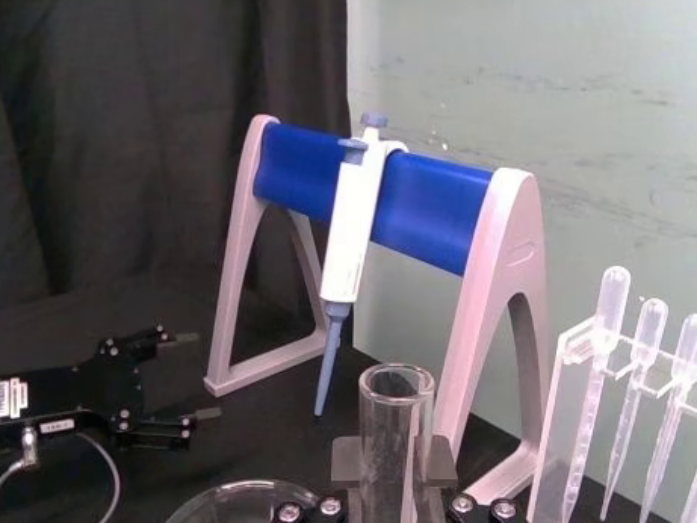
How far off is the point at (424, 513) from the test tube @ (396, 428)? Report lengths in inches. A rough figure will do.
Best guess: 1 inch.
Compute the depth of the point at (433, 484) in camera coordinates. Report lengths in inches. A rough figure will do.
About 6 inches from the camera.
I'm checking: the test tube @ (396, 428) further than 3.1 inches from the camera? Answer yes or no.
Yes
